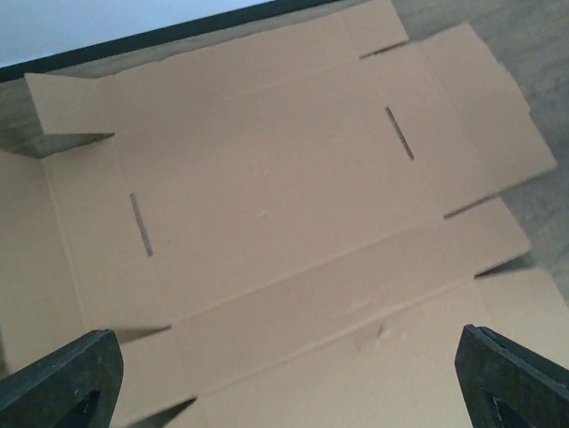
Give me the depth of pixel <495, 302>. 32.0 cm.
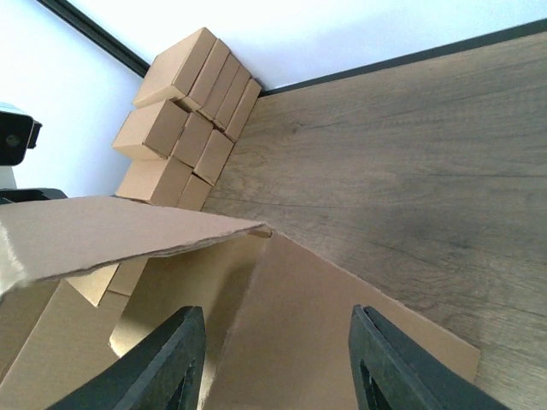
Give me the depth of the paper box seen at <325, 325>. 12.7 cm.
